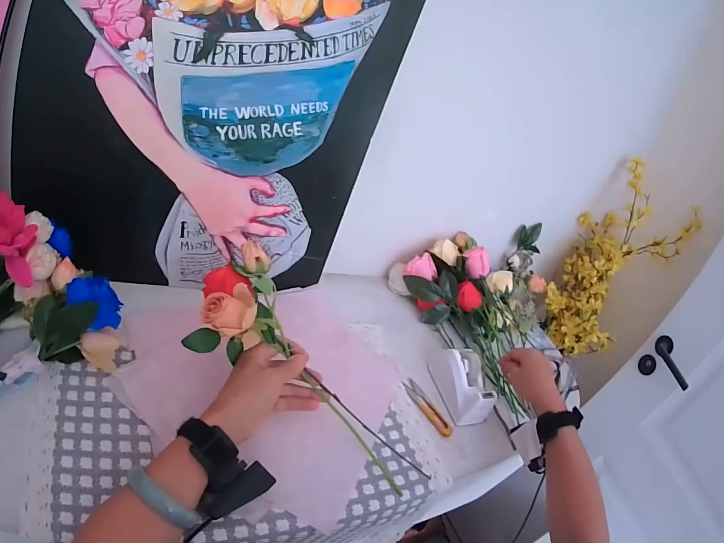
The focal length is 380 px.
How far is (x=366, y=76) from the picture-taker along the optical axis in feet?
1.417

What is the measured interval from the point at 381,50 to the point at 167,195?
12.57 inches

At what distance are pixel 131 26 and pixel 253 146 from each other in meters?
0.211

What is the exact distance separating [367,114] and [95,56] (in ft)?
1.118

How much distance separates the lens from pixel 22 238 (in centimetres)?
23.4

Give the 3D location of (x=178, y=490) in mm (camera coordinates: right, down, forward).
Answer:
(-142, 172, 238)

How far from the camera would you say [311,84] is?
0.412 metres

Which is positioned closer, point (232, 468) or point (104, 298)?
point (232, 468)

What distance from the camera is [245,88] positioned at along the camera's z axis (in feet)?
1.260

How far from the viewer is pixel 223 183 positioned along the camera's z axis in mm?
439

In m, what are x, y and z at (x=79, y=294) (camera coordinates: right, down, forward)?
(-0.267, 0.022, 0.291)

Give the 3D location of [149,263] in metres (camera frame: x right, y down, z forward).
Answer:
(-0.283, -0.011, 0.454)

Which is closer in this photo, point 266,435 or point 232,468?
point 232,468

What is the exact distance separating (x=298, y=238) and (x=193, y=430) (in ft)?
1.032

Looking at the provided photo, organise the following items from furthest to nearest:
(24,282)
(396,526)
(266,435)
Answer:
(396,526) > (266,435) > (24,282)

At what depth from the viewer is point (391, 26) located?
1.327 ft

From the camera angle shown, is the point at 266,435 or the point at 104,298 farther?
the point at 266,435

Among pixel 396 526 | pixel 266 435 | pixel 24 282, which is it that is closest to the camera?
pixel 24 282

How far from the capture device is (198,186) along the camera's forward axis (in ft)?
1.400

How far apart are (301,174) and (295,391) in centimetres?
26.8

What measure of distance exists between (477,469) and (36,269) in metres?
0.565

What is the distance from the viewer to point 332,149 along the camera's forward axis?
0.474m

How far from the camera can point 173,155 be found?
0.390 meters
